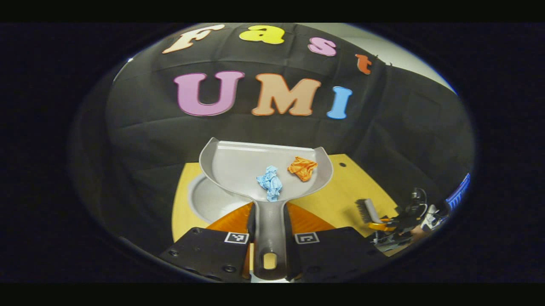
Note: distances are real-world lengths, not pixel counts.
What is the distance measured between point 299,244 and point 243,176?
0.438 feet

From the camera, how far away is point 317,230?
76 millimetres

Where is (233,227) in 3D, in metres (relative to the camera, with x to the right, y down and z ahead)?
(-0.028, 0.060, 0.081)

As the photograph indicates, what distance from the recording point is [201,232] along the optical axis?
2.51 inches

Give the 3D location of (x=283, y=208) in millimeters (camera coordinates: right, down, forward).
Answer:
(11, 58, 118)

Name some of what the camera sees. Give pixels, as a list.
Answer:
- bin (204, 199)

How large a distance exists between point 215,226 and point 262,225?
0.043m

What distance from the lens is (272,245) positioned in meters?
0.085

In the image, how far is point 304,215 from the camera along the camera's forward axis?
0.333 ft

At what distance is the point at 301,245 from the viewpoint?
0.058 m

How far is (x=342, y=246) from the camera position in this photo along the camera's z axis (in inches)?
1.98

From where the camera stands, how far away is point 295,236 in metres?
0.067

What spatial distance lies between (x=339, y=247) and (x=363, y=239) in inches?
0.73

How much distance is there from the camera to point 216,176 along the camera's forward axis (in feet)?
0.561

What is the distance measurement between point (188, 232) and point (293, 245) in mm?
67
